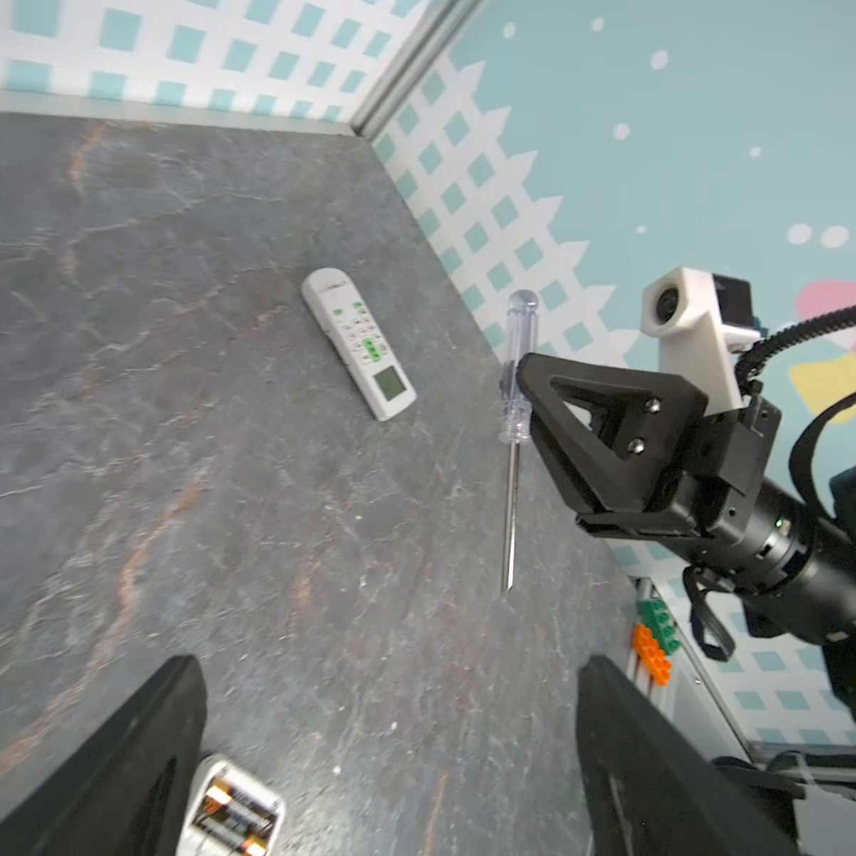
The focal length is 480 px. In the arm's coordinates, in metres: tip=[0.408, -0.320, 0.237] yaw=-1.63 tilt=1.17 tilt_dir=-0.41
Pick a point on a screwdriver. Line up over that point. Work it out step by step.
Screwdriver: at (521, 325)
Spot straight below the gripper: (96, 728)
Error right in the picture ~ 0.092 m
Error up in the picture ~ 0.149 m
Picture right, in the arm's axes = (cos(yaw), sin(yaw)) = (cos(-1.63), sin(-1.63)) = (-0.059, -0.998)
Picture up, in the arm's axes = (-sin(yaw), cos(yaw)) = (0.998, -0.059)
Move = error right * picture right + error up * picture up = 0.092 * (-0.059, -0.998) + 0.149 * (0.998, -0.059) = (0.143, -0.101) m
Goal = tip + move = (0.408, -0.320) + (0.143, -0.101) = (0.551, -0.421) m
Length of the move = sqrt(0.143**2 + (-0.101)**2) = 0.175 m
Lined up before moving (within 0.02 m)? 0.175 >= 0.02, so no
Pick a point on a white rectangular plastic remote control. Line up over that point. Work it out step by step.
White rectangular plastic remote control: at (335, 301)
Spot straight below the gripper: (96, 728)
Error right in the picture ~ 0.105 m
Error up in the picture ~ 0.320 m
Picture right, in the arm's axes = (cos(yaw), sin(yaw)) = (cos(-1.63), sin(-1.63)) = (-0.059, -0.998)
Picture up, in the arm's axes = (-sin(yaw), cos(yaw)) = (0.998, -0.059)
Move = error right * picture right + error up * picture up = 0.105 * (-0.059, -0.998) + 0.320 * (0.998, -0.059) = (0.313, -0.124) m
Goal = tip + move = (0.408, -0.320) + (0.313, -0.124) = (0.721, -0.444) m
Length of the move = sqrt(0.313**2 + (-0.124)**2) = 0.337 m
Lined up before moving (within 0.02 m)? 0.337 >= 0.02, so no
